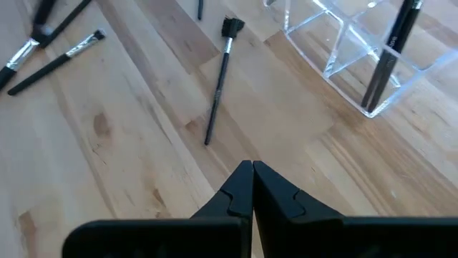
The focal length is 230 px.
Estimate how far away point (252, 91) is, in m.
0.239
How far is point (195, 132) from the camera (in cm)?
23.2
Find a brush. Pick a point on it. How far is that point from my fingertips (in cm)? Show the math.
Where the fingertips would meet: at (255, 168), depth ~ 10.9 cm
Brush: at (97, 36), depth ~ 29.0 cm
Ahead = object depth - fingertip depth = 29.0 - 10.9 = 18.1 cm
Right of the fingertips ~ -18.1 cm
Down from the fingertips ~ -13.6 cm
Total distance = sqrt(ahead**2 + right**2 + down**2) = sqrt(18.1**2 + (-18.1)**2 + (-13.6)**2) = 29.0 cm
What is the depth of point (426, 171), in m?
0.192
